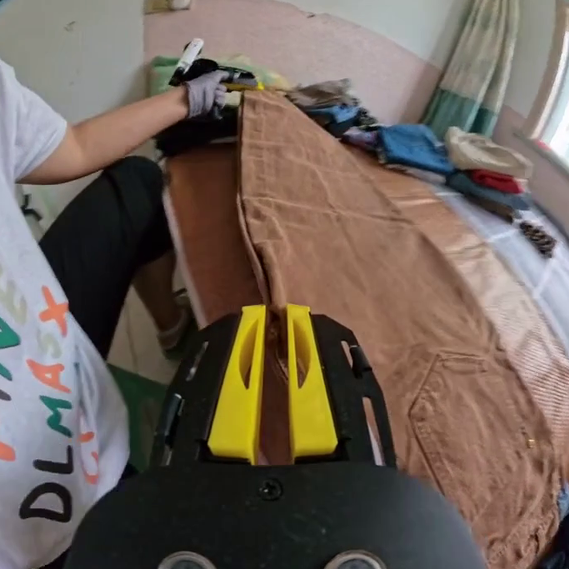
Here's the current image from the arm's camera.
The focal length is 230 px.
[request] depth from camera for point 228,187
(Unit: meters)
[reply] I'd estimate 0.584m.
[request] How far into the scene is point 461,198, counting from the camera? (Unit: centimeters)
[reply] Point 461,198 sits about 83.6cm away.
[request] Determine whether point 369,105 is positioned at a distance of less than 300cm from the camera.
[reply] yes
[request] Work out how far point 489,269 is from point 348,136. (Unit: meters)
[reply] approx 0.861m
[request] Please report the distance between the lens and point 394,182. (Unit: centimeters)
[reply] It's roughly 78.1cm from the lens.
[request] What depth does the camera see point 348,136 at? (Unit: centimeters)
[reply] 100.0cm from the camera.
